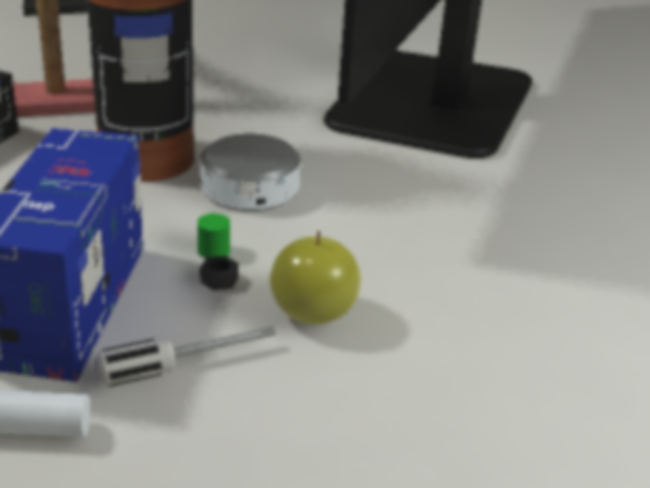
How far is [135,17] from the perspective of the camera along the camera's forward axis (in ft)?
2.432

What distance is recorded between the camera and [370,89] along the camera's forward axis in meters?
0.995

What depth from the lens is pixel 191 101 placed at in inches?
32.22

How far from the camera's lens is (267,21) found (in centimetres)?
118.8

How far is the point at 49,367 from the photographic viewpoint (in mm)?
586

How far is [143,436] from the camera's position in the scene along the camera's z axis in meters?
0.555

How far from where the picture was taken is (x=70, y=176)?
0.616 meters

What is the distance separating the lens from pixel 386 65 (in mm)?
1051
